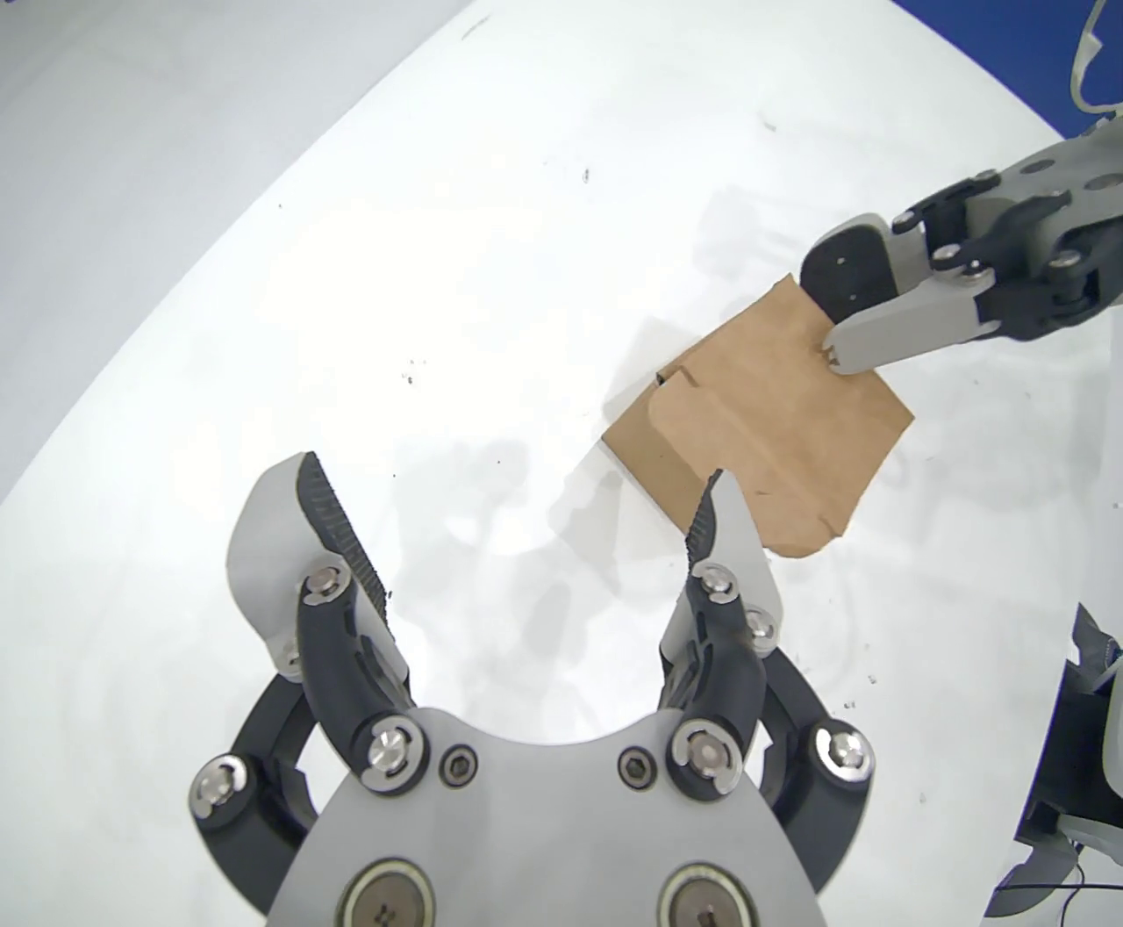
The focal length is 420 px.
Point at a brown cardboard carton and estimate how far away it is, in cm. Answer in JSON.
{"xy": [754, 400], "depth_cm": 16.0}
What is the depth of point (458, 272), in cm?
24.0
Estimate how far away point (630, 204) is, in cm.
26.7
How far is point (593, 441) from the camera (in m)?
0.231
